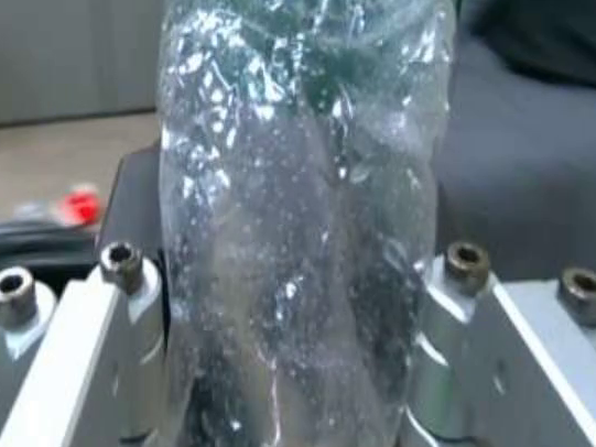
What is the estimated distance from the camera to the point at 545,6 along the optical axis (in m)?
0.980

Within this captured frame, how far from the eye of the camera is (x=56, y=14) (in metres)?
1.787

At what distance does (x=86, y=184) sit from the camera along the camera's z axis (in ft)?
4.676

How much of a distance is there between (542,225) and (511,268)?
0.044 meters

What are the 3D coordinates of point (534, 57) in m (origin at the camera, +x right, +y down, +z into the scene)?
(0.362, -0.194, 0.874)

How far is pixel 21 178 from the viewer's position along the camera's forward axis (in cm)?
145.9

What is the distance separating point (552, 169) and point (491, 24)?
0.592 metres

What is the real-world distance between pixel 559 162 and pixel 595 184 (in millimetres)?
37

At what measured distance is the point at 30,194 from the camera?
137.1 centimetres

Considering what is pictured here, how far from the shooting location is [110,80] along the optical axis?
190.0cm

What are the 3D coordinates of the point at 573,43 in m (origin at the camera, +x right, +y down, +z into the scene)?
(0.410, -0.205, 0.857)

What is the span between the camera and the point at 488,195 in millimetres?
567

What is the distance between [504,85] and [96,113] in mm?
1523

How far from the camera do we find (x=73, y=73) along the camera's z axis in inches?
73.30

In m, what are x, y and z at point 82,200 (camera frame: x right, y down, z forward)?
(-0.525, -0.039, 1.266)

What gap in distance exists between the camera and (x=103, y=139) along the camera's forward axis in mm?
1748

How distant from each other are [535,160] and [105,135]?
1488 mm

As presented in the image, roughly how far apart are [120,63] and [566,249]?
165.3 centimetres
